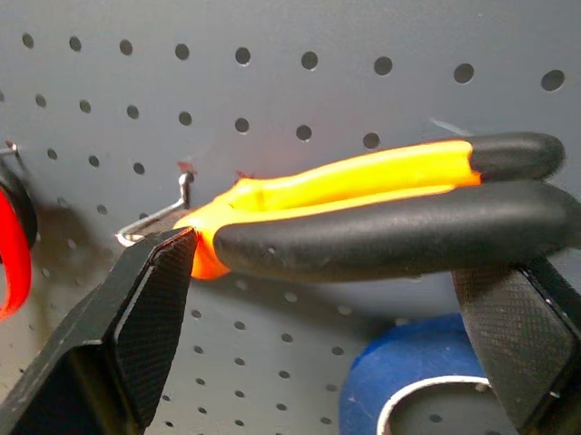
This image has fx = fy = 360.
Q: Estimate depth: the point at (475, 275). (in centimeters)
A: Looks like 8.0 centimeters.
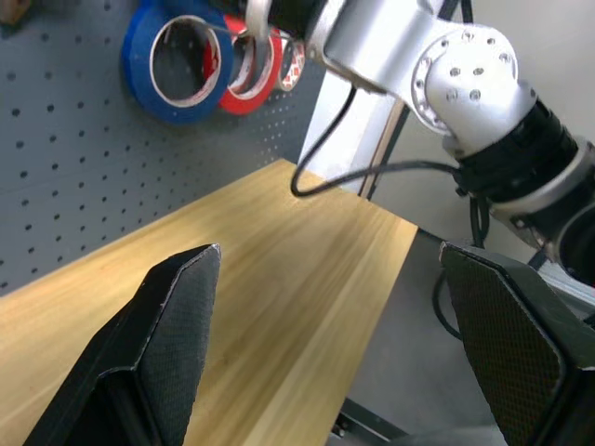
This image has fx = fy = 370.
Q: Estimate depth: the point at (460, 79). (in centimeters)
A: Looks like 19.3 centimeters.
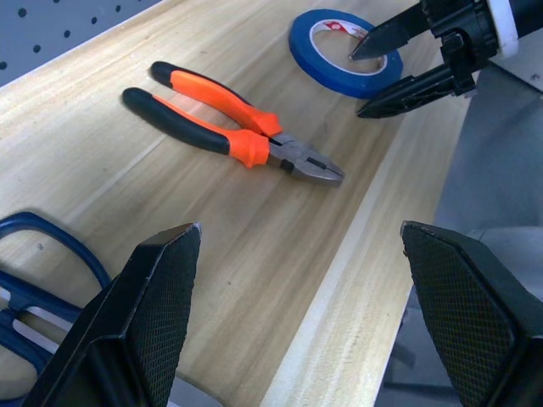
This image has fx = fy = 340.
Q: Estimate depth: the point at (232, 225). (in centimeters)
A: Looks like 21.0 centimeters.
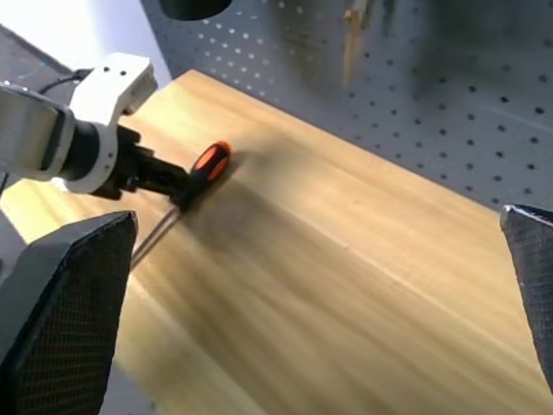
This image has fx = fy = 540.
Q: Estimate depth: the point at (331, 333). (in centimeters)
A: Looks like 39.6 centimeters.
